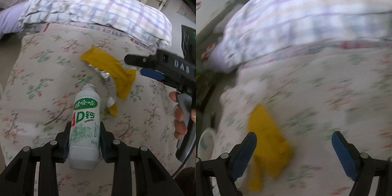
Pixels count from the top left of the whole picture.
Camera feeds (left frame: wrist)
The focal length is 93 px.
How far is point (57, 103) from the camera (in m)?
0.148
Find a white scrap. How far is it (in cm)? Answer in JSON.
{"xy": [111, 102], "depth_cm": 16.5}
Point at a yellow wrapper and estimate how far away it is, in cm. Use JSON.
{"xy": [108, 66], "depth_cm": 17.9}
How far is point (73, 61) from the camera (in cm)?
18.3
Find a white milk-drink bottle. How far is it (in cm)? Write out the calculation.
Pixel: (85, 120)
Opposite edges: (70, 126), (100, 127)
Size in pixels = √((100 − 70)² + (127 − 126)²) = 30 px
True size ≈ 3.0 cm
Depth = focal length × true size ÷ size in pixels = 93 × 3.0 ÷ 30 = 9.3 cm
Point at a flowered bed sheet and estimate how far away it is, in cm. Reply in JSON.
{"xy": [40, 71], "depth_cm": 16.2}
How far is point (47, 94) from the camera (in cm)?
15.0
